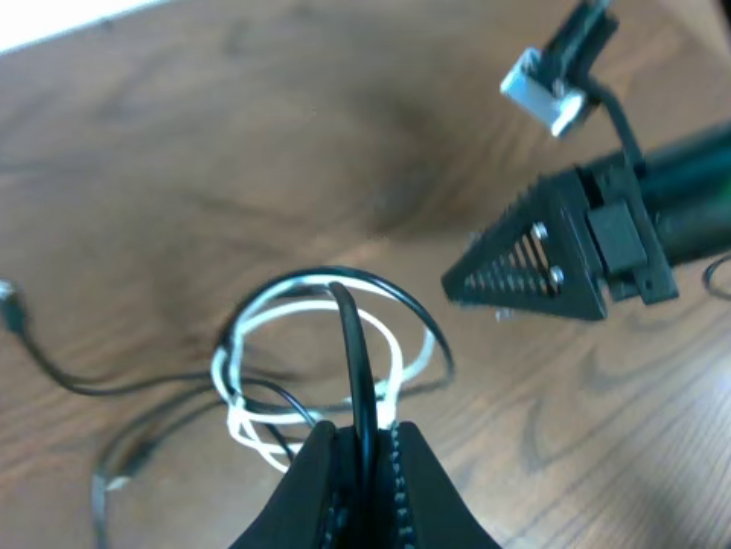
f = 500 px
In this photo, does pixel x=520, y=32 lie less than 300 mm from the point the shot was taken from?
no

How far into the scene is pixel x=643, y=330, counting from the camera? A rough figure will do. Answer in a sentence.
From the viewpoint of this photo, pixel x=643, y=330 is 466 mm away.

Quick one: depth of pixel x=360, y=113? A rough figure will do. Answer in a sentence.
The camera's distance to pixel x=360, y=113 comes out to 494 mm.

